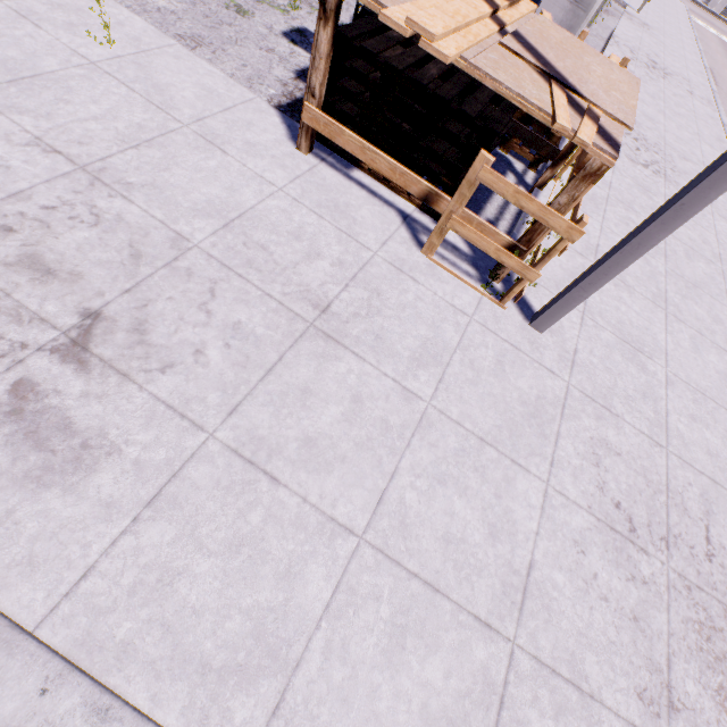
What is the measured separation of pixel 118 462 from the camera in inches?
88.7

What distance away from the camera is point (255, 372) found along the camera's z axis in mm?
2830

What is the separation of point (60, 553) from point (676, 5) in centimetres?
5347

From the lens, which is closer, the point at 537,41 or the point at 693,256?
the point at 537,41

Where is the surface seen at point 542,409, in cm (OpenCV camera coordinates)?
(176, 45, 359)

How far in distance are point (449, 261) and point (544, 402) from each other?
6.18 feet

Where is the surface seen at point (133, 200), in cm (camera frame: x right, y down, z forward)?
(-207, -146, 326)

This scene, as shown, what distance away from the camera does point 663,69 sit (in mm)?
14758

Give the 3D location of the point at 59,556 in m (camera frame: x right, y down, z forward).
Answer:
(-1.64, 1.04, 1.96)

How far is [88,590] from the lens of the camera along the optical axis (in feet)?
6.33

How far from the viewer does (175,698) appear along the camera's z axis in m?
1.84

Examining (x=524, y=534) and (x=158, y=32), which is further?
(x=158, y=32)

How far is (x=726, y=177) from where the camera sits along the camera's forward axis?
257 cm

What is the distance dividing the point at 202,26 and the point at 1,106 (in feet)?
11.4

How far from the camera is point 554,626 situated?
2602 millimetres

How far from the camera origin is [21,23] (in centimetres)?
395

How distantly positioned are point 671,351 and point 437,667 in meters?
4.89

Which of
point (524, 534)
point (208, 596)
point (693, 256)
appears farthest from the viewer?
point (693, 256)

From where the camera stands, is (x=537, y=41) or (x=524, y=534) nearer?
(x=524, y=534)

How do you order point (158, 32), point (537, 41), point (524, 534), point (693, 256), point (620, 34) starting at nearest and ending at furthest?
point (524, 534) → point (537, 41) → point (158, 32) → point (693, 256) → point (620, 34)

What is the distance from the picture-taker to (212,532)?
2.23m

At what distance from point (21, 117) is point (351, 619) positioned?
501cm

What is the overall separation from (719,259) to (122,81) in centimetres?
989
